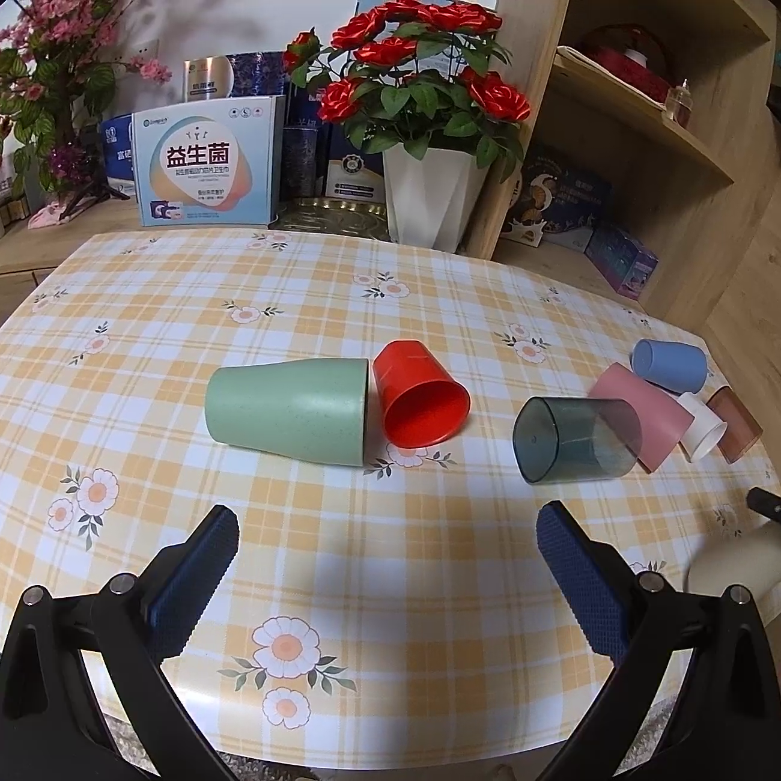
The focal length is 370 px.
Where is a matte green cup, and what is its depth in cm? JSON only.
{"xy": [303, 410], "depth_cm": 21.6}
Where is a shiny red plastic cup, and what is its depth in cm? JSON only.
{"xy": [426, 408], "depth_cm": 29.6}
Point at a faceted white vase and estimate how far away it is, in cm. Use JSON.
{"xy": [433, 193], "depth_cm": 47.1}
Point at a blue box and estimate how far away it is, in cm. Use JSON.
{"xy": [206, 161], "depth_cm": 47.4}
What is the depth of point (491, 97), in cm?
30.5
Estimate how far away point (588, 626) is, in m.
0.069
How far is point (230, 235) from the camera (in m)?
0.482
